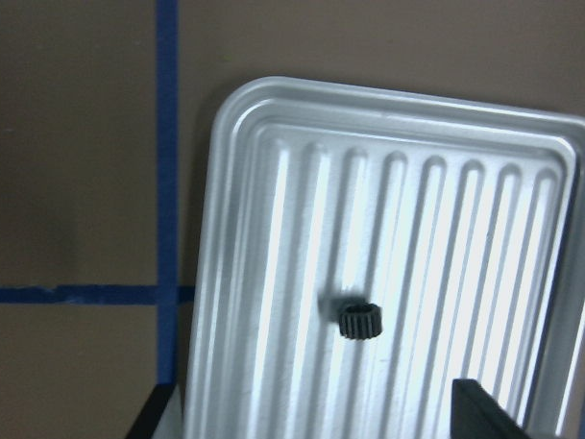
> Determine the displacement, expressed in the gripper frame, that brings the fingertips to the metal tray near (429, 208). (Unit: cm)
6.6 cm to the right, 6.1 cm up, 8.0 cm forward
